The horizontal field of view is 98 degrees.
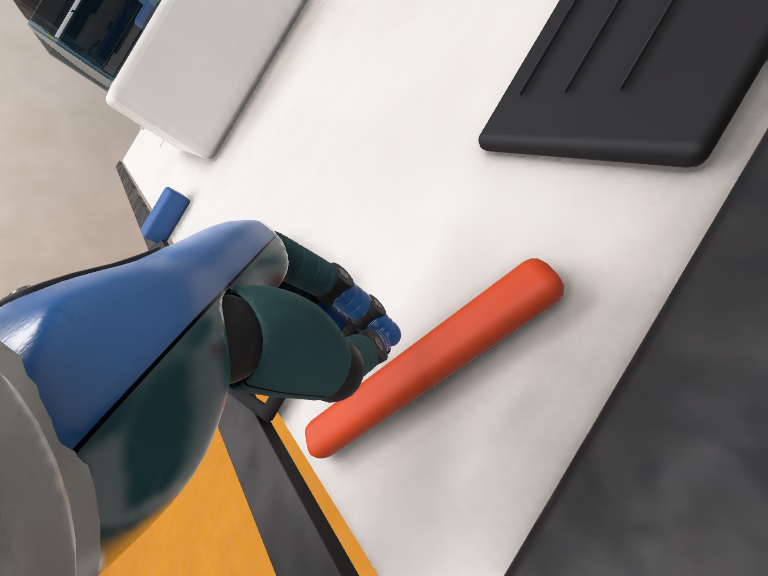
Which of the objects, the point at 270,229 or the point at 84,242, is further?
the point at 84,242

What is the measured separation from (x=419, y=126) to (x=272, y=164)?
32.1 centimetres

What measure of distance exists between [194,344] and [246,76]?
3.100 feet

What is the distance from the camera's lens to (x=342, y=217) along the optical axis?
38.7 cm

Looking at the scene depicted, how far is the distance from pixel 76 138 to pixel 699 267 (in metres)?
4.187

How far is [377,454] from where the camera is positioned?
24.5 centimetres

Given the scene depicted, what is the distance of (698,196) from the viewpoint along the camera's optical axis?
182 millimetres

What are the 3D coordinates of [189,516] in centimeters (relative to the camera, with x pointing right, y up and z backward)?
(-95.2, -111.9, -165.3)

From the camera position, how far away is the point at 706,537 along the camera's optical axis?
0.108 metres

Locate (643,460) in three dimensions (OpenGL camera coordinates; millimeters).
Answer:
(95, -63, -124)

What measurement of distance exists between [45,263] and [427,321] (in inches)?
168.03

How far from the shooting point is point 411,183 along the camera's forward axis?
333mm

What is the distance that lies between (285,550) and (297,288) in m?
0.209

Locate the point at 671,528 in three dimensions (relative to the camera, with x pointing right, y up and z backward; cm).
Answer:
(9.7, -8.1, -11.4)

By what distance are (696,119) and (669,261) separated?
0.077m

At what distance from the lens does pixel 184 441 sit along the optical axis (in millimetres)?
60

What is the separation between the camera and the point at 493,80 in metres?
0.315

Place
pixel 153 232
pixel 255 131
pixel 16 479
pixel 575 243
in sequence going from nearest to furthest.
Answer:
pixel 16 479
pixel 575 243
pixel 255 131
pixel 153 232

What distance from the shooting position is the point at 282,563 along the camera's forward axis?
243mm

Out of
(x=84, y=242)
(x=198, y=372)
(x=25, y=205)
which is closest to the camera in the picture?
(x=198, y=372)

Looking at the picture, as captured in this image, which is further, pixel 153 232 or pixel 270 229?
pixel 153 232

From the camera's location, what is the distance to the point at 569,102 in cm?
23.3

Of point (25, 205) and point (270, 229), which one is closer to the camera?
point (270, 229)
